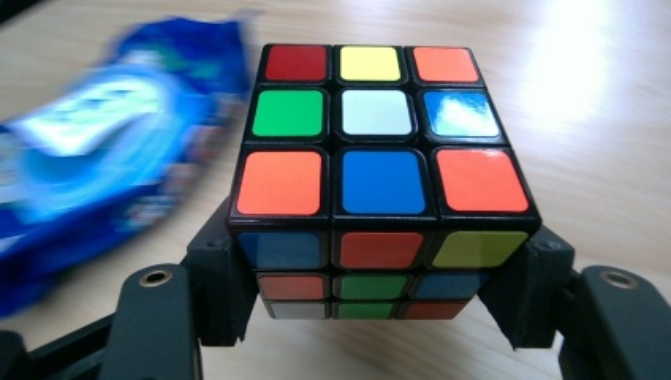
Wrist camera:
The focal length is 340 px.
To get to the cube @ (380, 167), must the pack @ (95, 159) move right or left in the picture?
right
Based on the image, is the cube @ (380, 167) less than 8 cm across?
yes
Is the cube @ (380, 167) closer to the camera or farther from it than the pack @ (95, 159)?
closer
